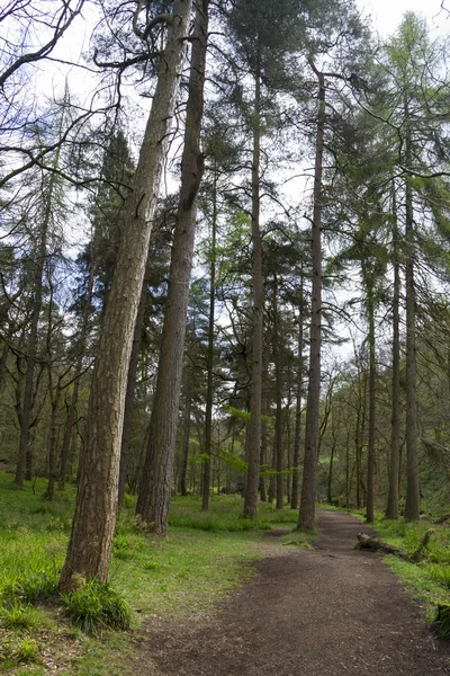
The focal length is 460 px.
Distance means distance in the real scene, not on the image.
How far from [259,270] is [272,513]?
935cm

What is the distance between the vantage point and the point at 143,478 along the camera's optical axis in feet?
29.6

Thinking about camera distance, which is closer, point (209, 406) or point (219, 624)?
point (219, 624)

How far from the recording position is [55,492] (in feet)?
53.0

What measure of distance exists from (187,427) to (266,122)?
21003mm

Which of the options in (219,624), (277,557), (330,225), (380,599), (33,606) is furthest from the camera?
(330,225)

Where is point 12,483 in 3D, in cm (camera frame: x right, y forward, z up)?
(-841, 1842, -578)

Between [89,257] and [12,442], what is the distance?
15.7 metres

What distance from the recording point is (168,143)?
20.0 ft

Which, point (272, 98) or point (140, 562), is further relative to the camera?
point (272, 98)

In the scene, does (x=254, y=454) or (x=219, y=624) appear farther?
(x=254, y=454)

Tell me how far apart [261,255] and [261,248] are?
220mm

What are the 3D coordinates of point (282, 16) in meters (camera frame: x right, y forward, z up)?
(1.05, 8.39, 5.80)

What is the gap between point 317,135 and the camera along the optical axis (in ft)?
43.5

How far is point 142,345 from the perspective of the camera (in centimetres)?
1609

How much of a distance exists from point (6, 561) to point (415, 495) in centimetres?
1292

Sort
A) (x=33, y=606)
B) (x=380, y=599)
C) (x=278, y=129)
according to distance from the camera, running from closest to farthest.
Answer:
(x=33, y=606) < (x=380, y=599) < (x=278, y=129)

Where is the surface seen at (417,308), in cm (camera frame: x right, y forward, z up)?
(543, 1307, 84)

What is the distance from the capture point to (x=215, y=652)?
391 cm

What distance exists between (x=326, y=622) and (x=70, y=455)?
27.9 m

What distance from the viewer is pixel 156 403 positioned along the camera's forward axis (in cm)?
913

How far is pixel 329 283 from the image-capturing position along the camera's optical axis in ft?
51.3

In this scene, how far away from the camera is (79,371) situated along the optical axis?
14.4 metres
